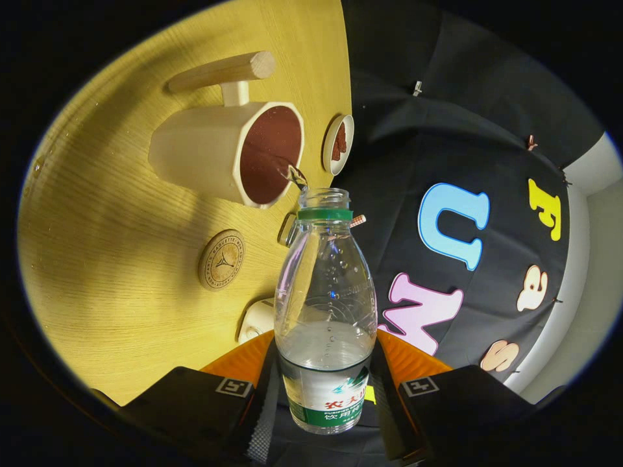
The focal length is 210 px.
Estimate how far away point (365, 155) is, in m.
0.738
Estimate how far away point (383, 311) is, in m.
0.653
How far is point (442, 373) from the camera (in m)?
0.067
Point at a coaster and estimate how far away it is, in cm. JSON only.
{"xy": [220, 259], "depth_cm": 24.8}
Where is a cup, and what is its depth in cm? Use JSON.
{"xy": [224, 153], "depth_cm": 9.3}
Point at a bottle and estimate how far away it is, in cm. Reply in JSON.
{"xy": [325, 311], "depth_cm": 9.8}
